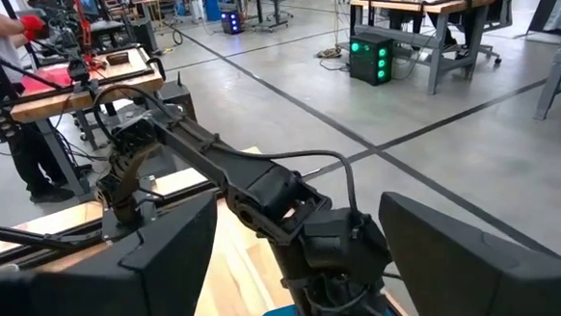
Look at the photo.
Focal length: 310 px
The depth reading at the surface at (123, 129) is 0.47 meters.
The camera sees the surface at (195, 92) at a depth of 3.91 meters.
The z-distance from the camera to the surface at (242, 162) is 0.38 meters.
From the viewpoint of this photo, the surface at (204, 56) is 5.25 meters away.
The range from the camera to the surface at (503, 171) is 2.12 meters.
